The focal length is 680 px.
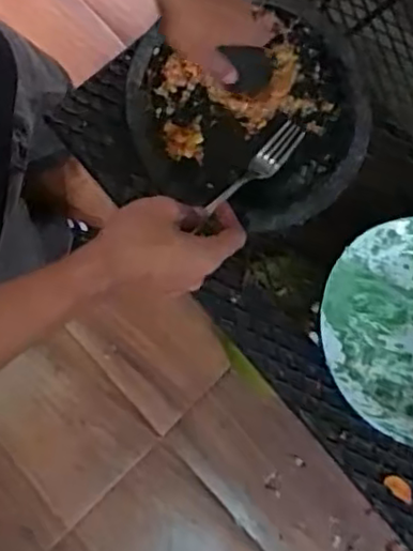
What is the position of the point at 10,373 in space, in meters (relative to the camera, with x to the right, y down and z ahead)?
(-0.404, 0.191, 1.440)

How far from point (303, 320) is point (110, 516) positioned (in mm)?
940

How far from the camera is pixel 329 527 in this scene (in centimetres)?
147.0

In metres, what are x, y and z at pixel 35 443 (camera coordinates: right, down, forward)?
(-0.346, 0.325, 1.451)

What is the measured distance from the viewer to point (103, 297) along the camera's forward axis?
145.3 centimetres

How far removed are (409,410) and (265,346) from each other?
150 millimetres

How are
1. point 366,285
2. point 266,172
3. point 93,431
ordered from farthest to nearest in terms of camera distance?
point 93,431, point 366,285, point 266,172

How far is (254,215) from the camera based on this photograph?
0.653 m

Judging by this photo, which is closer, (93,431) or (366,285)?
(366,285)

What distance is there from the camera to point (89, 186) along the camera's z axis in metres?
1.446

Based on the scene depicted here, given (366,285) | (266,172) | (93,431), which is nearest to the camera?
(266,172)

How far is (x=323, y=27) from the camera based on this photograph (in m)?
0.654

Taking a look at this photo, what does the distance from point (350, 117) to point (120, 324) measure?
2.919ft

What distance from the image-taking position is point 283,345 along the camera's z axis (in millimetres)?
704

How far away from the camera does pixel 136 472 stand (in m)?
1.486

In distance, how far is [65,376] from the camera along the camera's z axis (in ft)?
4.740

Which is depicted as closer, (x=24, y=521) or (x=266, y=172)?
(x=266, y=172)

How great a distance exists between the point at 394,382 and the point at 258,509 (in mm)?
834

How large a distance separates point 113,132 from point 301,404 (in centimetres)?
32.9

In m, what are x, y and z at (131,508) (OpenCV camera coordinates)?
(-0.154, 0.448, 1.477)

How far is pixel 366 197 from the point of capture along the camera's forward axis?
0.749 metres

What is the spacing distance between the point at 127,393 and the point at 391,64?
0.941 metres
